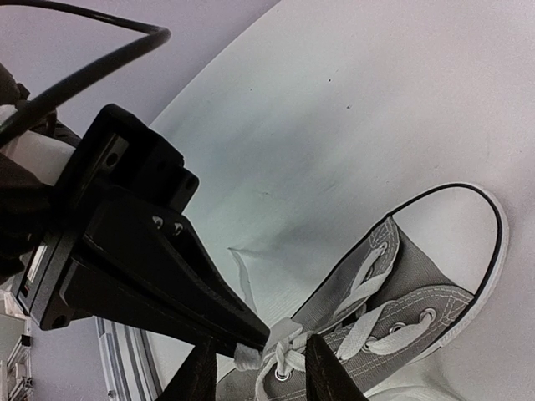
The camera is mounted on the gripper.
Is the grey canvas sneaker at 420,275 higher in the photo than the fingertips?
yes
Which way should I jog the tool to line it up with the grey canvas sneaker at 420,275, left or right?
right
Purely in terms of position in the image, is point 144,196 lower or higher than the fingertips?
higher
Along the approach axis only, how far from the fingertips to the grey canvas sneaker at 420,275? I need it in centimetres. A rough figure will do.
4 centimetres
